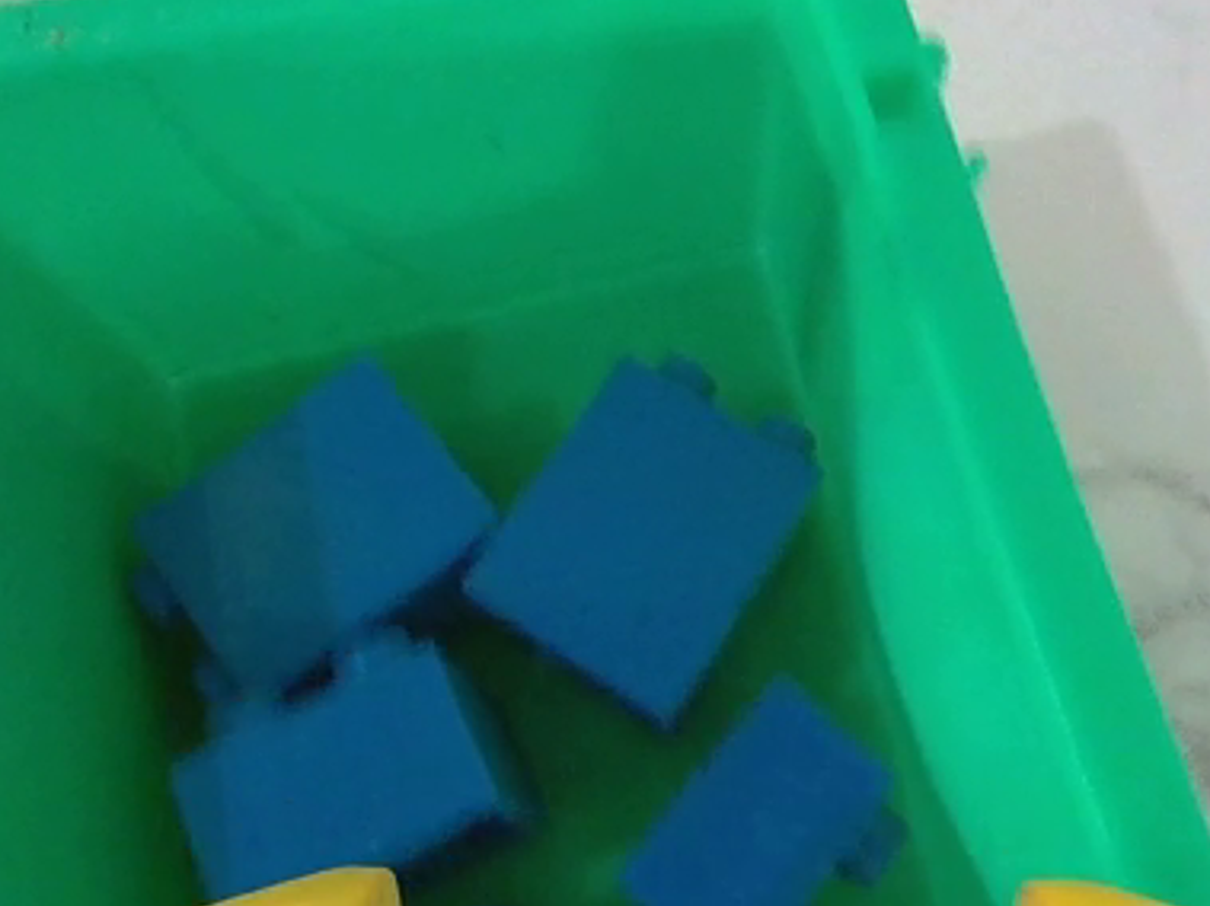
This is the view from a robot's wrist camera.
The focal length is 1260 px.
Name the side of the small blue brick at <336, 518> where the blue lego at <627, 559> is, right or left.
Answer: Right.
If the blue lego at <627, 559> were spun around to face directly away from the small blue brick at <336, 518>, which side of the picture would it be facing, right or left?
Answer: Right.
